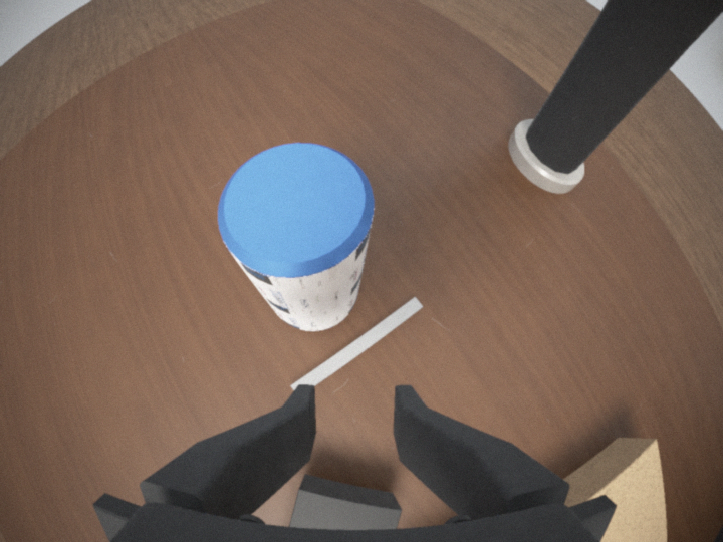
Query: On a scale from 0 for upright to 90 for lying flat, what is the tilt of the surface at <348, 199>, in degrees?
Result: 90°
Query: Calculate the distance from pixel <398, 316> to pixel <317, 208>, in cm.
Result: 13 cm
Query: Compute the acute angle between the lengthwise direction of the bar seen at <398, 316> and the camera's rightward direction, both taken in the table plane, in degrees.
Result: 37°
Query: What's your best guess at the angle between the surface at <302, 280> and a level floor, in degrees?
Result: 89°
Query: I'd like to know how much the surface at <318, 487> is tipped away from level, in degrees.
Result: 90°
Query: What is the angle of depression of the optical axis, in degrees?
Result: 69°
